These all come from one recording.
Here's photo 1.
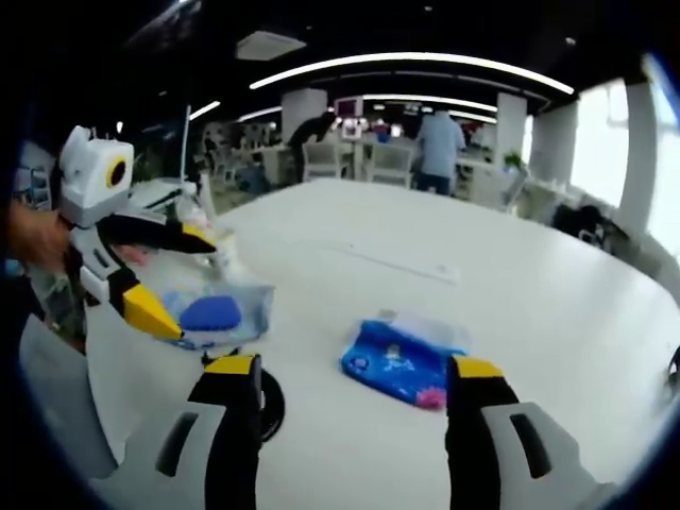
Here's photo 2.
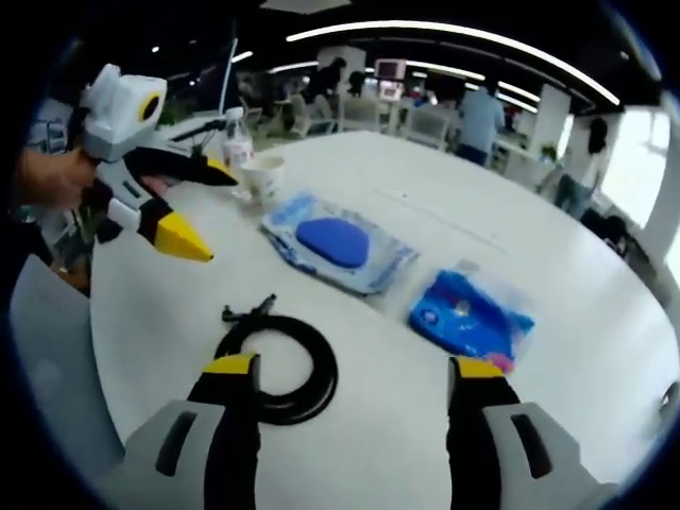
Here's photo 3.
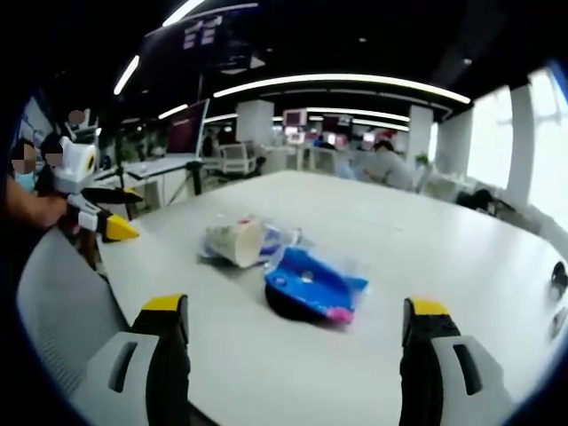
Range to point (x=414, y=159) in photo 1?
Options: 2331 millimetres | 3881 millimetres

2331 millimetres

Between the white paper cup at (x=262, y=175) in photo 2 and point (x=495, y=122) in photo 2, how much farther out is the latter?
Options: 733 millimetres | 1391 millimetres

1391 millimetres

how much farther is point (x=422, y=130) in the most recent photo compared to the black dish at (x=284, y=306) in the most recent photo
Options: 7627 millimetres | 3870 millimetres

3870 millimetres

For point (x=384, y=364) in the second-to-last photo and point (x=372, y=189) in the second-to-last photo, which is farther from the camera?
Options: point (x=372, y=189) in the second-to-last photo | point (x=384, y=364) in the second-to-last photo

point (x=372, y=189) in the second-to-last photo

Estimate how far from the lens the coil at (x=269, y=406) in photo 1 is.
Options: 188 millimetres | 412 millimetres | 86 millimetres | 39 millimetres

188 millimetres

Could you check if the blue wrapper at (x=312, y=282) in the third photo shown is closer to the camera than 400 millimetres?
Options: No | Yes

Yes

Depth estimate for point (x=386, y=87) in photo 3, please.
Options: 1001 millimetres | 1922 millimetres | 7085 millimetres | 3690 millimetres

3690 millimetres

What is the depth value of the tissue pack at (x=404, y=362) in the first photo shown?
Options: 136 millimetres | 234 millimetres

234 millimetres

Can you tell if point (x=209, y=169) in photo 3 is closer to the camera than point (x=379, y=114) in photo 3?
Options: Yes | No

Yes

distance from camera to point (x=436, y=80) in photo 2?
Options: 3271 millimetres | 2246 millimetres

2246 millimetres

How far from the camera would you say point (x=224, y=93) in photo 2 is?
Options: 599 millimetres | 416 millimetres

416 millimetres

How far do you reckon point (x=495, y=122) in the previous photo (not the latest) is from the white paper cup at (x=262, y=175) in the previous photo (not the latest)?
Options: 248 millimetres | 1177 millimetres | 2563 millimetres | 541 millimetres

2563 millimetres

